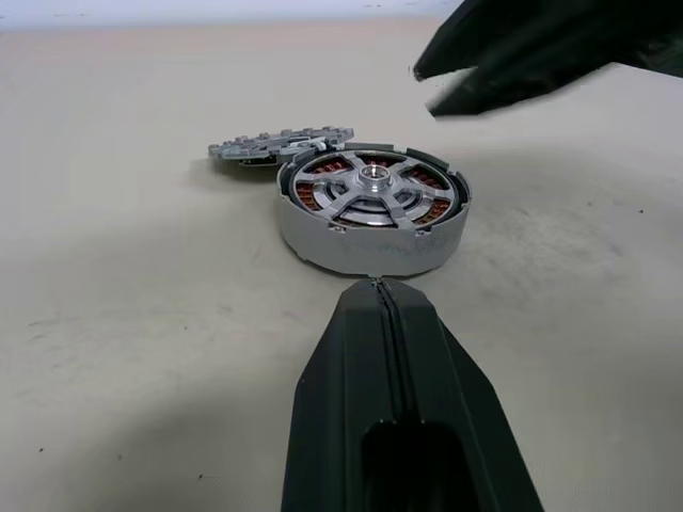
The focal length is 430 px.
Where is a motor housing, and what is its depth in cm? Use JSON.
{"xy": [369, 245], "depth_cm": 17.5}
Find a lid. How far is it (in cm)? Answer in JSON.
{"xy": [280, 146], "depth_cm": 23.4}
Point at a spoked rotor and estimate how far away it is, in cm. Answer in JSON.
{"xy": [371, 189], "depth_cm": 19.6}
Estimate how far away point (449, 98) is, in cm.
14.6
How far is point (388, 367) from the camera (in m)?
0.065
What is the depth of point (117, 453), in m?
0.117
